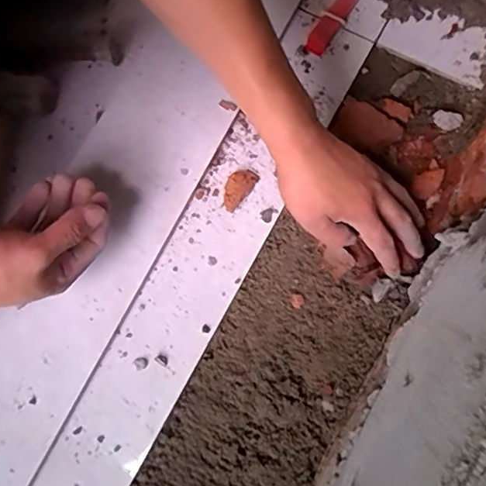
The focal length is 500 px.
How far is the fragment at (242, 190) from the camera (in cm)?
50.4
